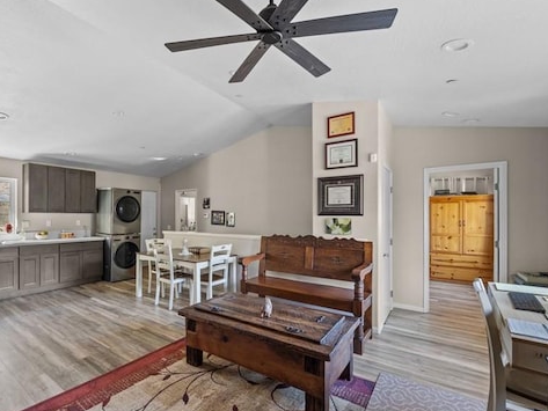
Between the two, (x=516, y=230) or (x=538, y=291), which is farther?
(x=516, y=230)

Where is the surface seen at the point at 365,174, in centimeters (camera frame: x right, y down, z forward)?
(107, -37, 369)

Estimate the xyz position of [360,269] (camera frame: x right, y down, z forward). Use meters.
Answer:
(0.91, 0.70, 3.22)

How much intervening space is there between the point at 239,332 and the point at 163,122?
3516 millimetres

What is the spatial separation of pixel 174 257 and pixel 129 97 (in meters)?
2.27

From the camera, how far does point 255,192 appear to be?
5968 mm

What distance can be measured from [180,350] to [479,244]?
19.9 feet

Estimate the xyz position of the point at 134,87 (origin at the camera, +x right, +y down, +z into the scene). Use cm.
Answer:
(-170, -142, 335)

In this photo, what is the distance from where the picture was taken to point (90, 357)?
2463mm

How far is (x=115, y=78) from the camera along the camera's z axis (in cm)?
308

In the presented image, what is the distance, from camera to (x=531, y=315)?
73.2 inches

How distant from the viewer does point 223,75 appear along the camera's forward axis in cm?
322

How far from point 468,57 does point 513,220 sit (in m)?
2.71

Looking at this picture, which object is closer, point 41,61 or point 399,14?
point 399,14

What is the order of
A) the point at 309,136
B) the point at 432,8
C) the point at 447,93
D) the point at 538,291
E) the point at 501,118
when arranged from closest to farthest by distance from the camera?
the point at 432,8, the point at 538,291, the point at 447,93, the point at 501,118, the point at 309,136

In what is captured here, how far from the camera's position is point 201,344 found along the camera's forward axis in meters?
2.40

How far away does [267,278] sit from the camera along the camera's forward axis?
396 cm

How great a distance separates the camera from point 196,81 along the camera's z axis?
3.54m

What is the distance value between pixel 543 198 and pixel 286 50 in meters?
3.94

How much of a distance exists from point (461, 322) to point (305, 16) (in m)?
3.97

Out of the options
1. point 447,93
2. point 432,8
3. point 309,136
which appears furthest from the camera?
point 309,136

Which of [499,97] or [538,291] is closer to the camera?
[538,291]

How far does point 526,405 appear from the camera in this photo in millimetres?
1612
